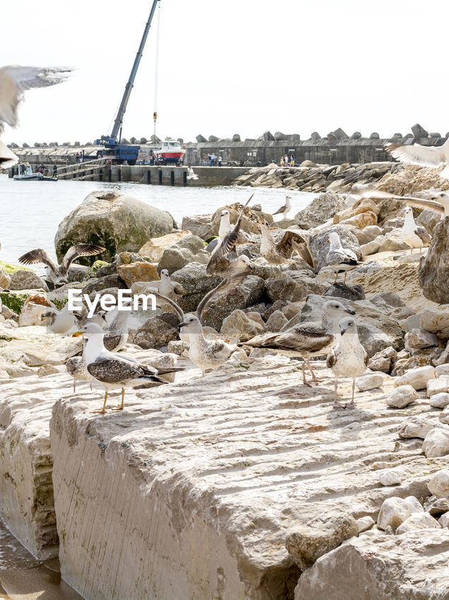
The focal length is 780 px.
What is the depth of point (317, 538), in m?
3.113
